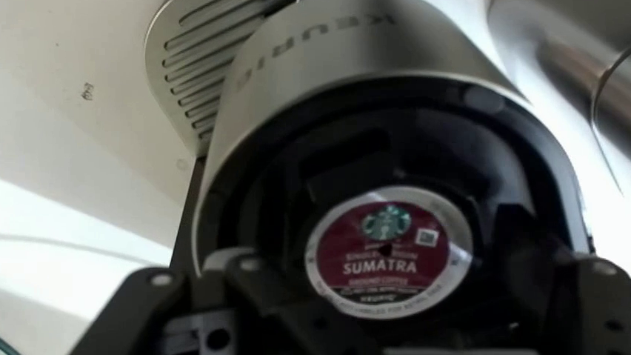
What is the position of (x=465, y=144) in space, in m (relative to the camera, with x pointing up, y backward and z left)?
(0.010, -0.157, -0.042)

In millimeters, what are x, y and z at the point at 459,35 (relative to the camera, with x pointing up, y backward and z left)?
(48, -186, -48)

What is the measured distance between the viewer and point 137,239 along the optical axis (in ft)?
1.723

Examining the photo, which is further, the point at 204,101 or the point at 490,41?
the point at 490,41

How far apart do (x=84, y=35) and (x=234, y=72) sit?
0.266 meters

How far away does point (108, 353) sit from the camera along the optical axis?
9.1cm

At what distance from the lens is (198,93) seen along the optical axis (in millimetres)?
405

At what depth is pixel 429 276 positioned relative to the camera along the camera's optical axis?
0.562 ft

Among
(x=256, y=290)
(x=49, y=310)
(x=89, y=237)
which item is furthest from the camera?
(x=49, y=310)

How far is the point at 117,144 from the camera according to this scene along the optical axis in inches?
18.43

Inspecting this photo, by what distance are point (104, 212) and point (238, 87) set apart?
0.371 metres

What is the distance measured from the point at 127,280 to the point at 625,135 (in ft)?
0.788

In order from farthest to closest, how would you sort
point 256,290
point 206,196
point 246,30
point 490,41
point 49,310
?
point 49,310 → point 490,41 → point 246,30 → point 206,196 → point 256,290

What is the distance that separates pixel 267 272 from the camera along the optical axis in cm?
12.0

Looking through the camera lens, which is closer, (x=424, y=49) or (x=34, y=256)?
(x=424, y=49)

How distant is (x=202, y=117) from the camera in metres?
0.416

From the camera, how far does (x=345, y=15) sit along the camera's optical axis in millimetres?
180

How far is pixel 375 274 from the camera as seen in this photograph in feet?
0.561

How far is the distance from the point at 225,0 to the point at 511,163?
26.8cm

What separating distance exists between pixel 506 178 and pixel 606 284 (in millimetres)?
53

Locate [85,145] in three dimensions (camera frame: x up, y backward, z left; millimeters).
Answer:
(28, -466, 201)

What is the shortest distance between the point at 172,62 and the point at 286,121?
27.5 centimetres

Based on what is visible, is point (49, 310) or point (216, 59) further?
point (49, 310)
